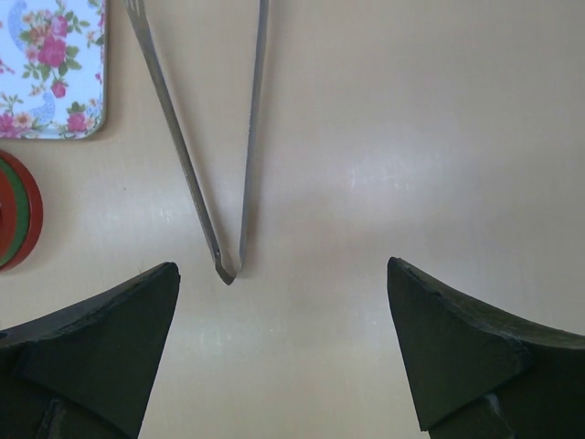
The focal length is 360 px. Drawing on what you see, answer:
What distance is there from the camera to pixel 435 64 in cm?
27.2

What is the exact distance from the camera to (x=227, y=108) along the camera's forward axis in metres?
0.29

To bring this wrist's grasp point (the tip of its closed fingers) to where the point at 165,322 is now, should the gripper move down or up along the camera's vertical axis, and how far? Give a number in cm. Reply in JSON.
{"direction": "down", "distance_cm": 1.8}

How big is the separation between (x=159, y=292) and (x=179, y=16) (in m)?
0.25

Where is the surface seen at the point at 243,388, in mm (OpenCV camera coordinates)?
(-43, 139, 302)

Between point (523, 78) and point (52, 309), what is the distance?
42.7 cm

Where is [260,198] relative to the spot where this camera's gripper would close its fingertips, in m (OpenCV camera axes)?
(-0.022, -0.038, 0.141)

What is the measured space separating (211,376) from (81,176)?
0.657 ft

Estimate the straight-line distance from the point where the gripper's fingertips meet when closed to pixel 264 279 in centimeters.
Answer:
14.9

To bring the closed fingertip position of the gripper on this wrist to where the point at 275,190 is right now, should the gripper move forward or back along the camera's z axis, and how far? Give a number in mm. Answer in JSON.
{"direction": "forward", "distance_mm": 139}

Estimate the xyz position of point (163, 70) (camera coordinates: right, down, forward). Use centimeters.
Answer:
(-10.6, -12.2, 28.9)

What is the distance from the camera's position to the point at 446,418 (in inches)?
3.64

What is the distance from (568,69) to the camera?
265 millimetres

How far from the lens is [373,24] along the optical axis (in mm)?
273

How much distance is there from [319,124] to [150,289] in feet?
0.66

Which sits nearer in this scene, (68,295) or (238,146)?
(238,146)

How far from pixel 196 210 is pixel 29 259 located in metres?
0.16

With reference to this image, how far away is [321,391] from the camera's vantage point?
29.7 centimetres

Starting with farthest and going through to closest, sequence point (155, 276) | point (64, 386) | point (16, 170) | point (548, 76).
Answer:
point (16, 170) → point (548, 76) → point (155, 276) → point (64, 386)

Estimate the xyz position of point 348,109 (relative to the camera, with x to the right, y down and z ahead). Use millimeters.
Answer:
(42, -87, 279)

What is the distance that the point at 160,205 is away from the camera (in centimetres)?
29.7

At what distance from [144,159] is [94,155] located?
44mm

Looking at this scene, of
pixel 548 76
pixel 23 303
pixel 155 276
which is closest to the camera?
pixel 155 276

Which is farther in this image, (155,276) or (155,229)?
(155,229)

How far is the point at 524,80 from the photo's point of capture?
0.27m

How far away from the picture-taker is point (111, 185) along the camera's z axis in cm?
29.9

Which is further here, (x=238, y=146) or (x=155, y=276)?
(x=238, y=146)
